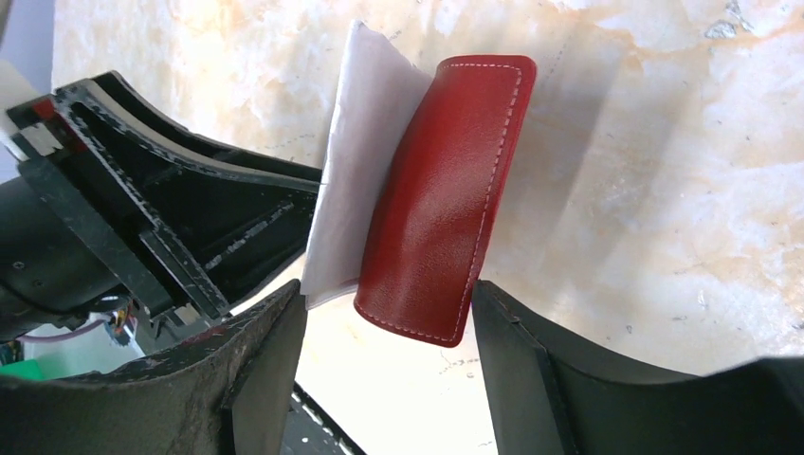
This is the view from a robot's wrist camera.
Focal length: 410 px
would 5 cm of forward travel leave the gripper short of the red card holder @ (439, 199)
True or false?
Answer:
false
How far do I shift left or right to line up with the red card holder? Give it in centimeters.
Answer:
right 1.7 cm
